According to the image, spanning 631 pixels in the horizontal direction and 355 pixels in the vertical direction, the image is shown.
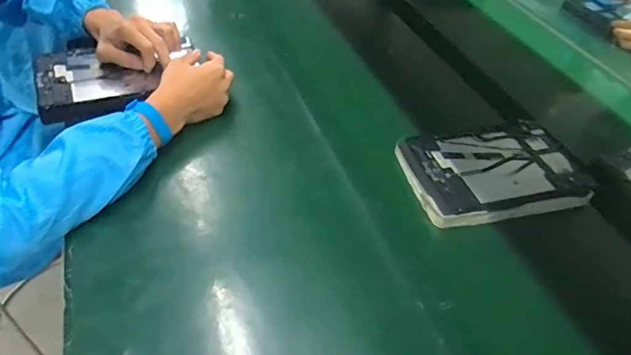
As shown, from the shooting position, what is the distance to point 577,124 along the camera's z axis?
3.690 ft

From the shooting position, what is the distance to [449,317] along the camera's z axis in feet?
1.521

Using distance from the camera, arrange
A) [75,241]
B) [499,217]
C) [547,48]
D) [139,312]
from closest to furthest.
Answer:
[139,312] → [75,241] → [499,217] → [547,48]

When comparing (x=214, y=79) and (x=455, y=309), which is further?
(x=214, y=79)

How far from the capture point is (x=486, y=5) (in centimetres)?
128.2

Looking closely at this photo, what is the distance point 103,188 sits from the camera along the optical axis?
0.504m

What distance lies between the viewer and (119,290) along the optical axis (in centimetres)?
45.2

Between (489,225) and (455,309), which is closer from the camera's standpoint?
(455,309)

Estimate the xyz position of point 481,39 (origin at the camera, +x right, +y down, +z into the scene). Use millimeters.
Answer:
(504, -420, 1316)

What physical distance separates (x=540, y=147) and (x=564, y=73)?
0.608 m

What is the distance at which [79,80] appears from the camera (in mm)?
667

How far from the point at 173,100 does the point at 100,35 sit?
20.9 cm

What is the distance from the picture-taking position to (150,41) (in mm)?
643

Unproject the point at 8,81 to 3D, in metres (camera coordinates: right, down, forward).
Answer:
(-0.697, -0.217, 0.984)

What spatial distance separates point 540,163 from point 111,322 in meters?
0.604

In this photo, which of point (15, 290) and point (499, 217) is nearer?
point (499, 217)

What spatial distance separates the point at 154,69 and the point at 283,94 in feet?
0.683

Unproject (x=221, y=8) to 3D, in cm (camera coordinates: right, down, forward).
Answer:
(-20.2, -36.1, 92.5)

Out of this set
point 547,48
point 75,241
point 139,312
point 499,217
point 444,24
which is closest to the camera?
point 139,312

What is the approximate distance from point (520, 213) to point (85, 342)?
0.543 m

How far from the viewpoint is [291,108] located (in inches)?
27.01

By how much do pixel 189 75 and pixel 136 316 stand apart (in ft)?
1.105

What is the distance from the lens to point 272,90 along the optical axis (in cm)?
71.0
